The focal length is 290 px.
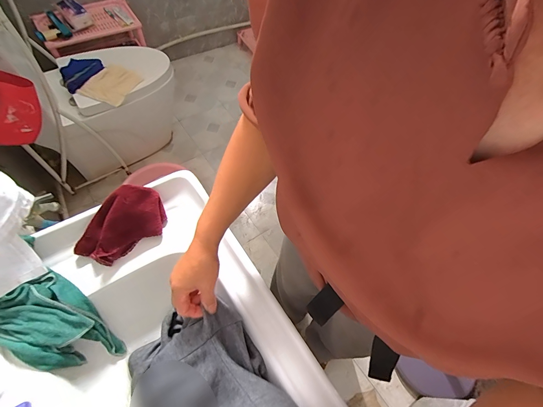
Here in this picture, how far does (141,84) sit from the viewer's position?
1.27m

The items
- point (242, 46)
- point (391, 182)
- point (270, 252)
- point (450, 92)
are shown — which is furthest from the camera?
point (242, 46)

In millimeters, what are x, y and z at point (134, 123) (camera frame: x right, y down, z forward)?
(-668, -387, 1411)

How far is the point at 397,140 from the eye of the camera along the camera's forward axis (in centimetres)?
19.6

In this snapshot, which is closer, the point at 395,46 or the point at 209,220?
the point at 395,46

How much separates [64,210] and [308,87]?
1.55 m

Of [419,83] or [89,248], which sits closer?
[419,83]

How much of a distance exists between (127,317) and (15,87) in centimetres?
87.6

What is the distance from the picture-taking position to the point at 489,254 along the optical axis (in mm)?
177

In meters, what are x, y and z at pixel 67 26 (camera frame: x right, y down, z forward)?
(-1.036, -0.902, 1.476)

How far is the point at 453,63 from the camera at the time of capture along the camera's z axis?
0.504 ft

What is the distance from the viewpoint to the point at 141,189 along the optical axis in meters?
0.54

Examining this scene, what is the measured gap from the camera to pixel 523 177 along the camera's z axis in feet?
0.45

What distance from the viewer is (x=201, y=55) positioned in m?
2.06

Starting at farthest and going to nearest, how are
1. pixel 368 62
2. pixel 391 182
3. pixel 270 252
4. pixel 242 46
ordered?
pixel 242 46 → pixel 270 252 → pixel 391 182 → pixel 368 62

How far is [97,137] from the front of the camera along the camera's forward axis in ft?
4.40

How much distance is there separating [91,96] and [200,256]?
1115 millimetres

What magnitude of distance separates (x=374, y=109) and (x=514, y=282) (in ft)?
0.45

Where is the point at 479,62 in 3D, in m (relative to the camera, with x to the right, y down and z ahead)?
(0.103, -0.070, 0.144)

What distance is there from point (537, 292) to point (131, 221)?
0.55 m

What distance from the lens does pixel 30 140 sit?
1.05 meters

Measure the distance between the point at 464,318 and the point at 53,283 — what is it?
0.59 meters

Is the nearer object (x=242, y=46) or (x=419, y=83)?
(x=419, y=83)
